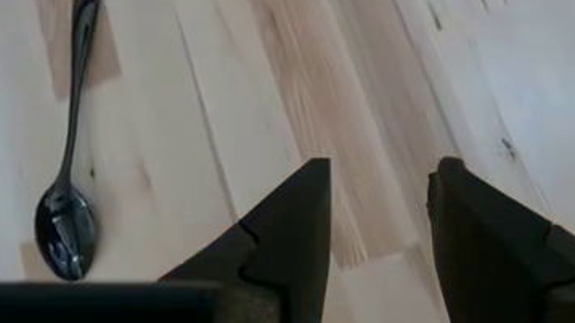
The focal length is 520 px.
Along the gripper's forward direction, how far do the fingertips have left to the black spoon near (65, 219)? 15.1 cm
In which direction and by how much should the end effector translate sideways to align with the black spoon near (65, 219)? left by 16.0 cm
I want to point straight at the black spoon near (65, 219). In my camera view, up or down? down
